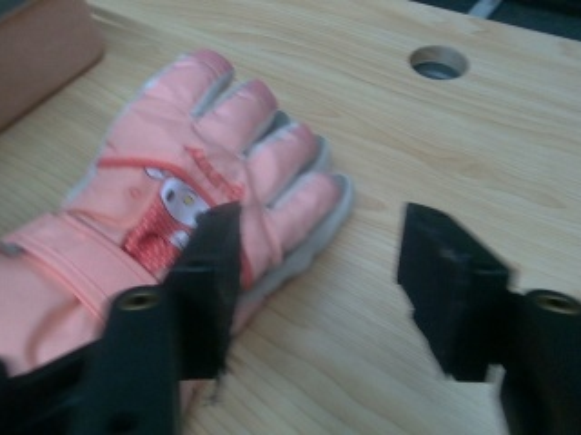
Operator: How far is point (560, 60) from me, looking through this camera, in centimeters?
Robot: 33.5
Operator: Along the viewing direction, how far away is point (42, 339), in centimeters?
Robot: 11.3
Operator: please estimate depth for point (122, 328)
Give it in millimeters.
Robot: 61
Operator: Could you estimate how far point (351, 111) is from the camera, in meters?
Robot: 0.310
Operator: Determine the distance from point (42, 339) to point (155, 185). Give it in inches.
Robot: 2.9
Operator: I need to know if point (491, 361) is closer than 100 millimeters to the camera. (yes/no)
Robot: Yes
